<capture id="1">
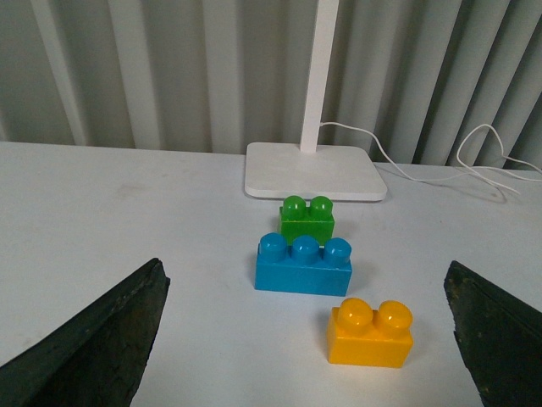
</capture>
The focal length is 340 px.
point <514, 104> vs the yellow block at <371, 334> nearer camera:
The yellow block at <371, 334>
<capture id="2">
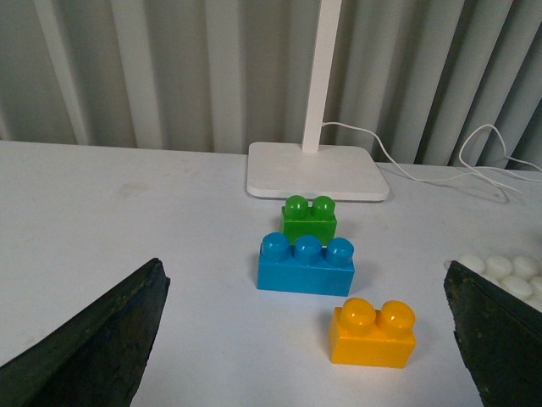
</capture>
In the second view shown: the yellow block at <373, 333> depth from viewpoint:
0.270m
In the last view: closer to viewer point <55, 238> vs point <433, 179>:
Point <55, 238>
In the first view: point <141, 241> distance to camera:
0.415m
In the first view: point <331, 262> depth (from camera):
0.329m
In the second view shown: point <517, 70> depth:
0.536m
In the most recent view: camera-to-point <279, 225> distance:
0.453m
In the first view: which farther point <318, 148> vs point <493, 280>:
Point <318, 148>
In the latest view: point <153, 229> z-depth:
0.436m
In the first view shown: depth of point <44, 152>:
0.611m
